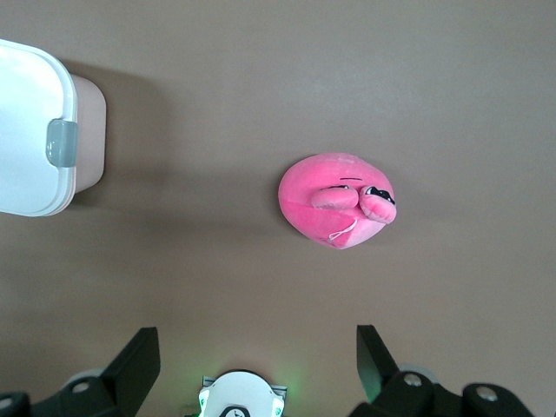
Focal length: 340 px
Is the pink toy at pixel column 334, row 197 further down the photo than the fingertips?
No.

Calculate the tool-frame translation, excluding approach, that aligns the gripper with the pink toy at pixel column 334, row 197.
Right: 84 millimetres, then up: 44 millimetres.

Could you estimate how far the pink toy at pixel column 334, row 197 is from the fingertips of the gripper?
Approximately 292 millimetres.

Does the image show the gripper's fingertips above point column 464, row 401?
Yes.

